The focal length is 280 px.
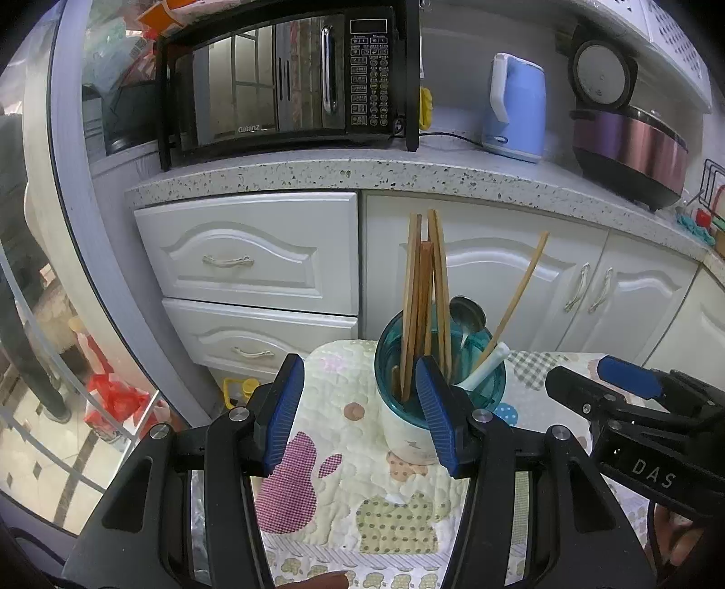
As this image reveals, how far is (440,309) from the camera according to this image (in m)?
0.260

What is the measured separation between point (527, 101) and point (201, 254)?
0.734m

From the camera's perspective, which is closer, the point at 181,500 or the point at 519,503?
the point at 181,500

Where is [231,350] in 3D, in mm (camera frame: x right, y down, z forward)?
(-287, 123, 578)

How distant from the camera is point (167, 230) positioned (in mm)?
424

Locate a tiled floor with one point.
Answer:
(41,479)

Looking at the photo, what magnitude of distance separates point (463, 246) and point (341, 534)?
16.26 inches

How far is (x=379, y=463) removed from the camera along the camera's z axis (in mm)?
269

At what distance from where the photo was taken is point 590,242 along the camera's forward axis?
1.151 ft

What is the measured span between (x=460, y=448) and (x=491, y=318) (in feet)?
1.508

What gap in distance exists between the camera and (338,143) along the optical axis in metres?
0.463

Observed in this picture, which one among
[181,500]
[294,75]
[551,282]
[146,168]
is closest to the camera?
[181,500]

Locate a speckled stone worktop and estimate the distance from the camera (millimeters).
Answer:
[316,173], 346 millimeters

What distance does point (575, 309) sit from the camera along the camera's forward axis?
436 millimetres

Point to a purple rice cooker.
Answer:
[630,144]

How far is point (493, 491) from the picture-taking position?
0.163ft

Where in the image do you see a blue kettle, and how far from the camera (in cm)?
(514, 107), 42.1 cm

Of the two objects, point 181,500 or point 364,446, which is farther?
point 364,446

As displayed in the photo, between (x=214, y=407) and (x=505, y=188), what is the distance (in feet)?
3.180

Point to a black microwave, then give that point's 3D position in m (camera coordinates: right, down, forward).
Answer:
(281,77), at (-0.129, -0.362, 0.345)

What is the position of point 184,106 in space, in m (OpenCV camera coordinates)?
(-0.352, -0.382, 0.382)

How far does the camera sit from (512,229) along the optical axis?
370 mm
